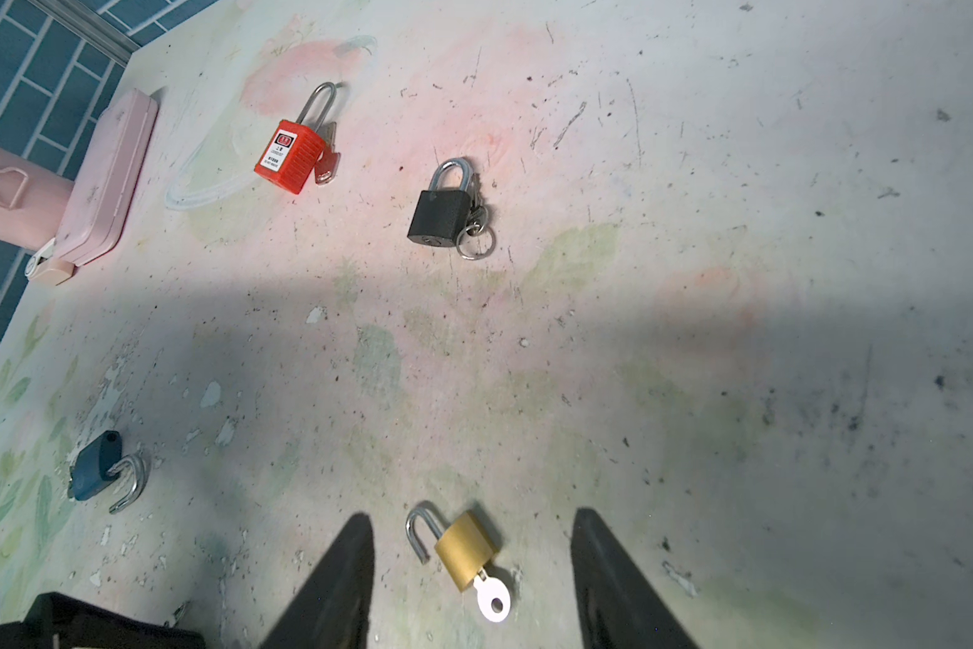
Operator: what's the in-plane offset to the silver key at (x=491, y=600) from the tool tip's line
Measure in mm. Number only. Count right and up as positive.
Robot: [+11, -91]
Operator: Sideways adjustment for the blue padlock at (x=99, y=468)? Measure in mm. Number only. Positive means right.
Robot: -269
Operator: how much further does the gripper need to advance to be level with the silver key at (x=491, y=600)
Measure in mm. Number only.
Robot: 37
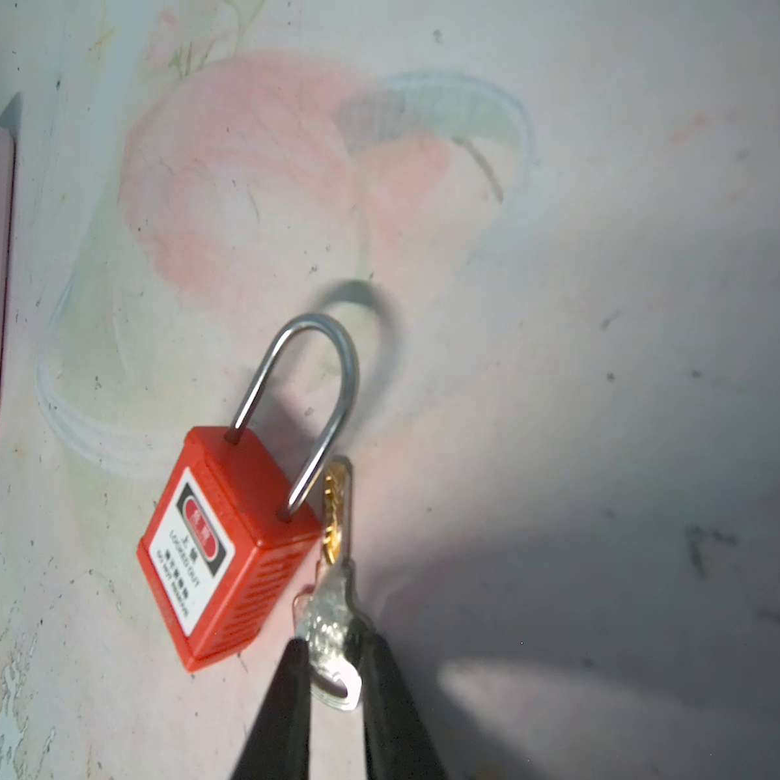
Operator: what's the in-plane offset to the red padlock at (x=228, y=562) from the tool tip's line
Measure in mm. Number only. Count right and up as positive.
Robot: [-22, +12]
Operator: how much further does the gripper need to advance to be level with the red padlock at (x=228, y=562)
Measure in mm. Number only.
Robot: 15
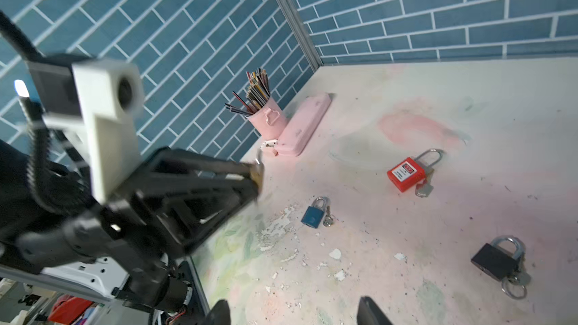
Operator: how much further does the gripper need to advance to be level with the blue padlock at (x=312, y=214)
Measure in mm. Number only.
Robot: 311
